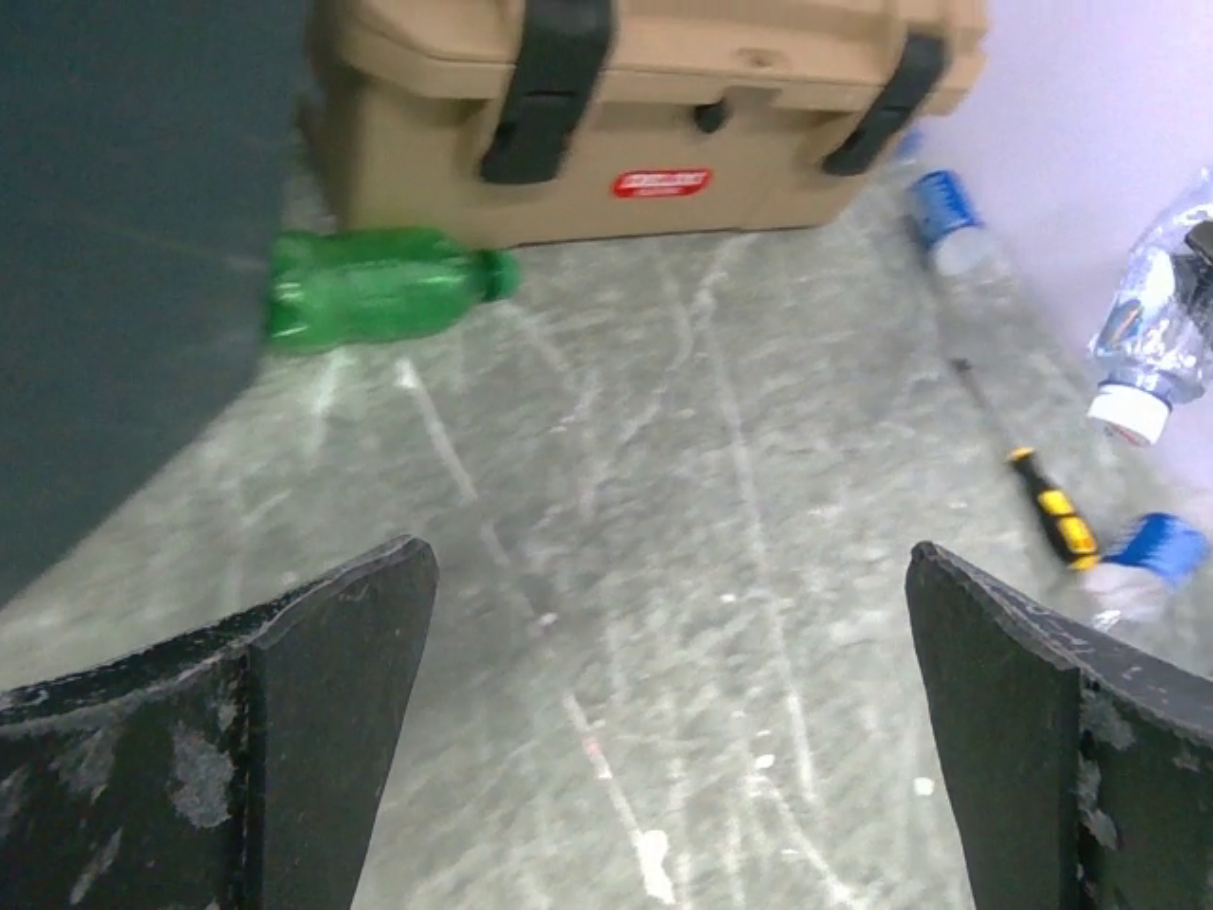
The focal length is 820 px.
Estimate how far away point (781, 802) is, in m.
0.440
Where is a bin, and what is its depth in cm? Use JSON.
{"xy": [527, 122], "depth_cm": 41.2}
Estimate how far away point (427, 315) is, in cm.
47.5
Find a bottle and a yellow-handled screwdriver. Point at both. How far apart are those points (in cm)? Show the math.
Bottle: pixel (370, 285), depth ≈ 43.6 cm
Yellow-handled screwdriver: pixel (1068, 531), depth ≈ 61.9 cm
Difference in the image plane ≈ 47.9 cm
Depth difference = 61.9 − 43.6 = 18.3 cm
Straight-line distance = √(difference in the image plane² + depth difference²) = √(47.9² + 18.3²) = 51.3 cm
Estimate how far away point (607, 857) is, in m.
0.390
